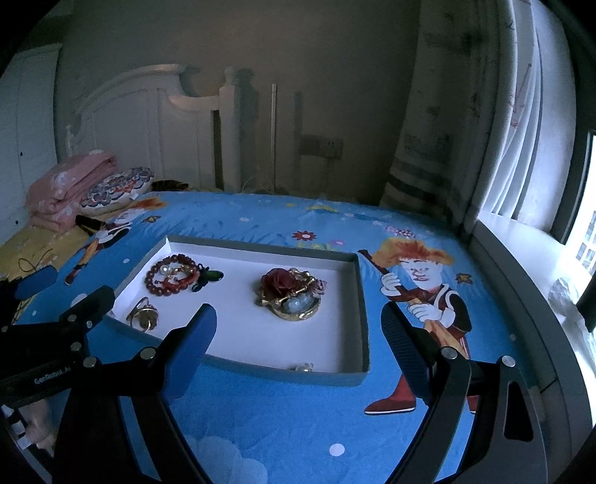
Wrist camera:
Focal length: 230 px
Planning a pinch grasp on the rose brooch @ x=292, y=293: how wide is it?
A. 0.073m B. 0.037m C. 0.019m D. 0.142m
A.
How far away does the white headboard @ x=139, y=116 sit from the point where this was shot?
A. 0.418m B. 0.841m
B.
